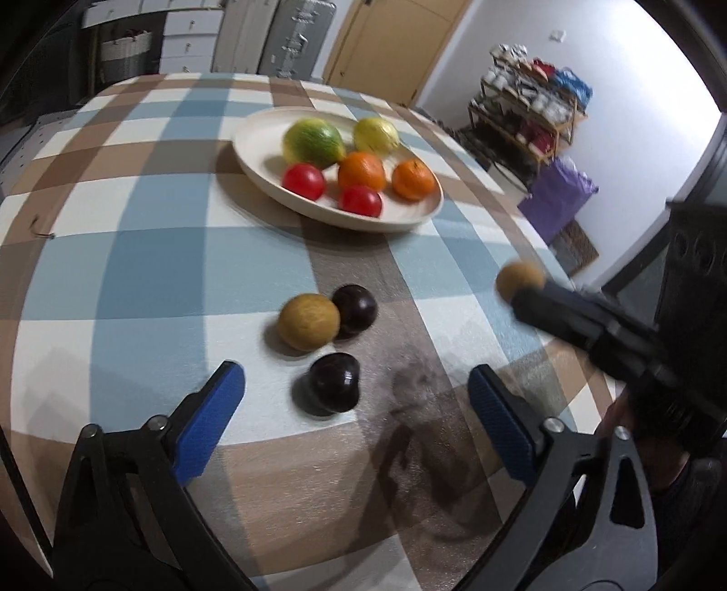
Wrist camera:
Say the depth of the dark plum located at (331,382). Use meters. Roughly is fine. around 0.11 m
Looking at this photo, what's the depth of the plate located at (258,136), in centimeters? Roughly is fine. around 22 cm
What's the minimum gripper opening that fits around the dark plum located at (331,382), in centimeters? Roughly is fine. around 2 cm
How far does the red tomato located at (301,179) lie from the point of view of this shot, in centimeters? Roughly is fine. around 18 cm
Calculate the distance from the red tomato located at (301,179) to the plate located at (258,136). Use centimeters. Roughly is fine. around 10 cm
